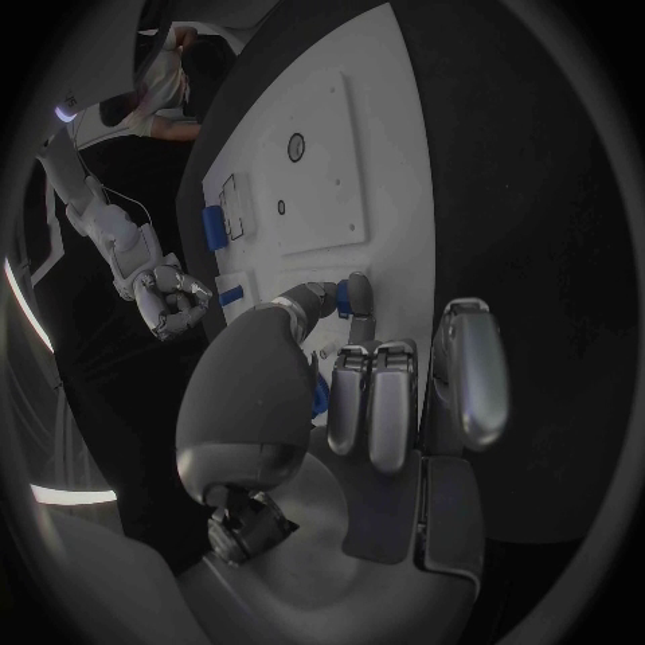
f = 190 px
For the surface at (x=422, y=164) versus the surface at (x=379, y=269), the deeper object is the surface at (x=379, y=269).
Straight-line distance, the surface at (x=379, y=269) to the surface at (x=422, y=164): 7.2 centimeters.
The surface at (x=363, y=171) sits 12.0 centimeters from the camera.
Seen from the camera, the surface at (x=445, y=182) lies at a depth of 9.3 centimeters.
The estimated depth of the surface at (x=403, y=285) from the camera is 13.3 centimeters.
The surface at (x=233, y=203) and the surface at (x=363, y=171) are 18.3 centimeters apart.
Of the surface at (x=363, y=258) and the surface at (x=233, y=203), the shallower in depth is the surface at (x=363, y=258).
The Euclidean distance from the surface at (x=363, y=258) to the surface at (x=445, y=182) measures 7.9 centimeters.
